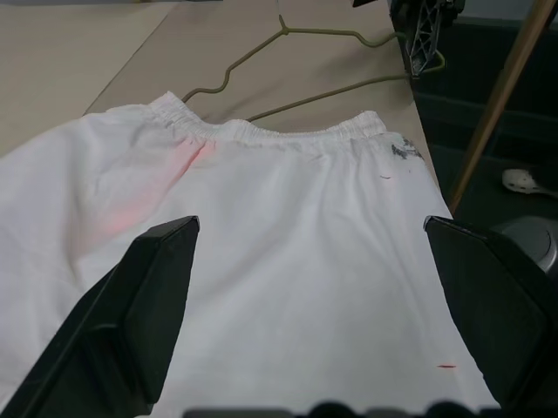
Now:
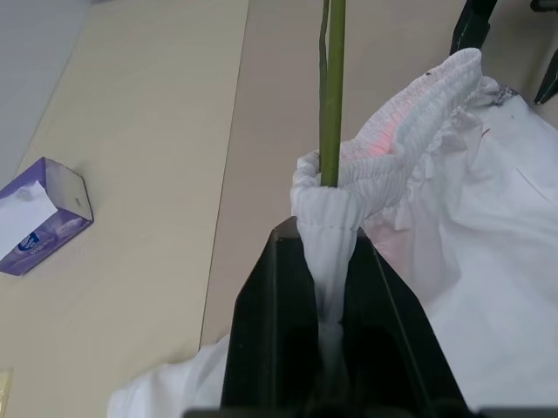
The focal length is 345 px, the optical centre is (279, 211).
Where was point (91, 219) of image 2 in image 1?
out of view
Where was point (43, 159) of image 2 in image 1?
out of view
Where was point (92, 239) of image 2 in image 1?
out of view
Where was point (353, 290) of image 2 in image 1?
on the gripper
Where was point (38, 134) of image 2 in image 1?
out of view
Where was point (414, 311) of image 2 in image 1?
on the gripper
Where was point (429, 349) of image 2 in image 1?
on the gripper
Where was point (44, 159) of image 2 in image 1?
out of view
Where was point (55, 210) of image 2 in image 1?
out of view
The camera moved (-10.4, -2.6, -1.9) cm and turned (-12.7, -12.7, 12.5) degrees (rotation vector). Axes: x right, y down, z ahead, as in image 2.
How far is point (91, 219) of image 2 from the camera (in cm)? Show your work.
In image 1: out of view, so can't triangulate
Depth: about 42.2 cm
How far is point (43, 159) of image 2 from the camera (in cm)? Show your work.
In image 1: out of view, so can't triangulate
Depth: about 42.7 cm
